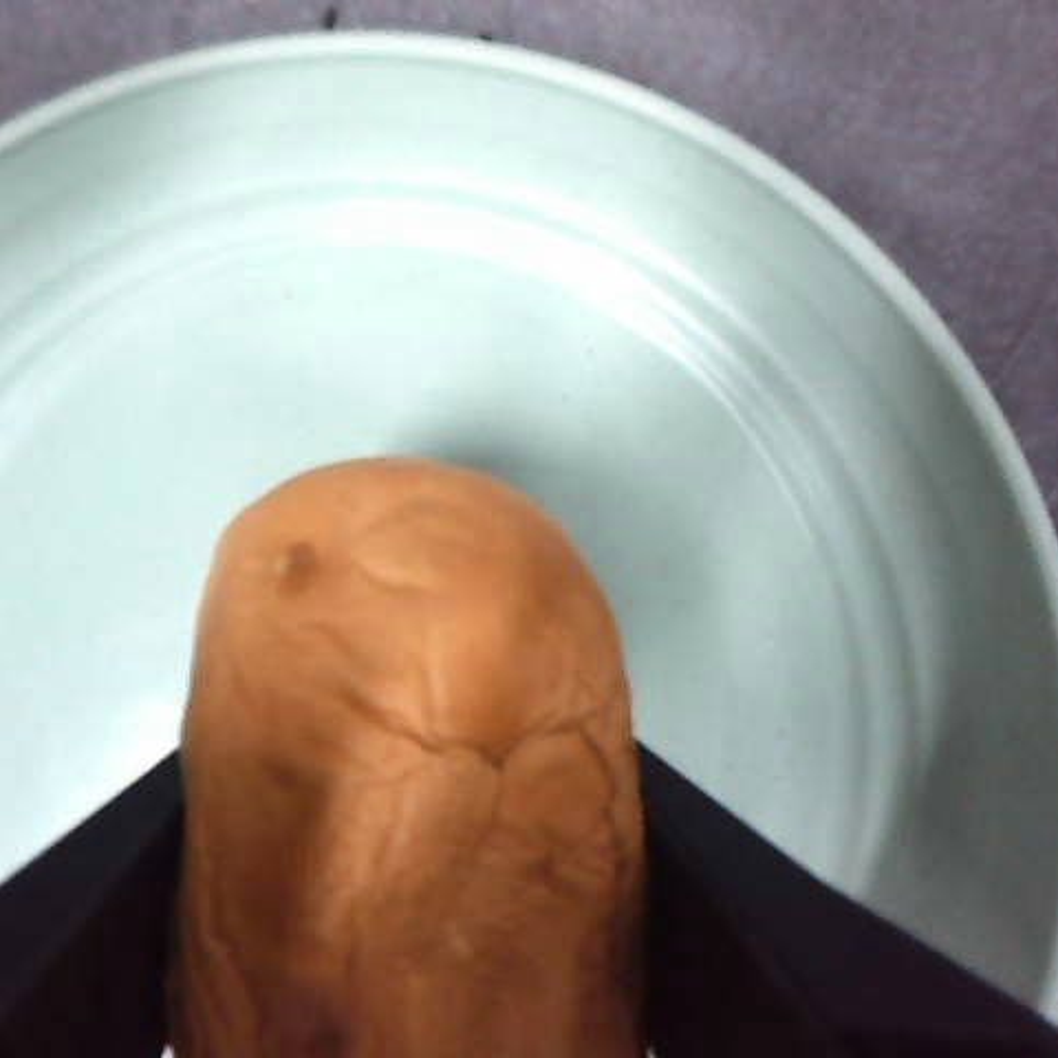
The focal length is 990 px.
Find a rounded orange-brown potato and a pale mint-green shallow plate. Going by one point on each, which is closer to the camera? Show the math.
Rounded orange-brown potato: at (413, 876), depth ≈ 8.7 cm
Pale mint-green shallow plate: at (241, 265), depth ≈ 16.1 cm
Compare the depths: 8.7 < 16.1
Closer to the camera: rounded orange-brown potato
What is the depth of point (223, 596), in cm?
10.4
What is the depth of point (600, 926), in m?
0.091
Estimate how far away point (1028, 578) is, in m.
0.130
